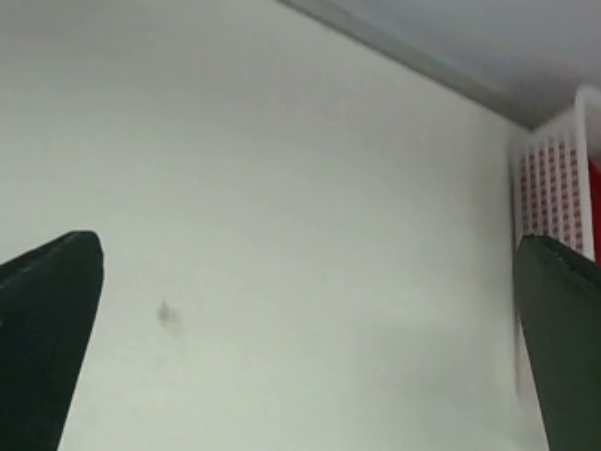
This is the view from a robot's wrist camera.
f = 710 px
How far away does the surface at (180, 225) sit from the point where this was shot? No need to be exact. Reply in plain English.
About 47 centimeters.
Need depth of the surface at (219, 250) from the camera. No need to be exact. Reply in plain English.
Somewhere near 49 centimeters.
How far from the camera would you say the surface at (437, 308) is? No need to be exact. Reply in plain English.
The depth is 64 centimeters.
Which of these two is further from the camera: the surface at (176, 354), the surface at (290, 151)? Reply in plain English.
My answer is the surface at (290, 151).
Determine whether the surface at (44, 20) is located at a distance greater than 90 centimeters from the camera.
no
